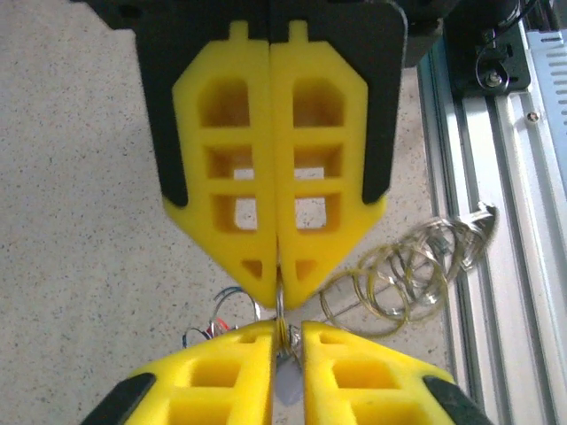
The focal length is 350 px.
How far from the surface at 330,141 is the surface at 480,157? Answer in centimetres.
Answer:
Close to 30.7 cm.
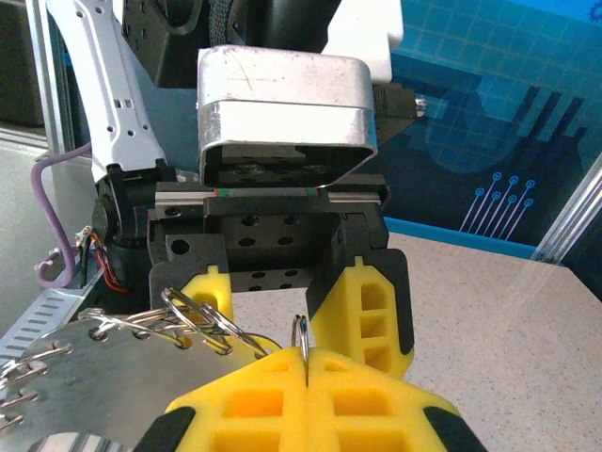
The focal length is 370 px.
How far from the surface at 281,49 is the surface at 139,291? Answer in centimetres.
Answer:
Close to 40.1 cm.
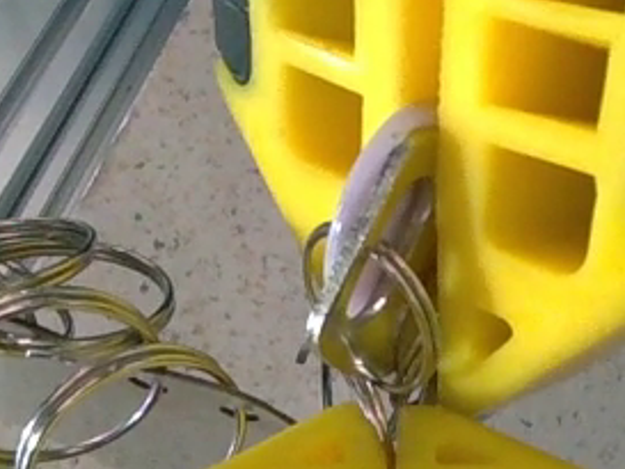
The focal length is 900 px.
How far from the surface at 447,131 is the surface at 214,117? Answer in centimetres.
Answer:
Close to 28.4 cm.
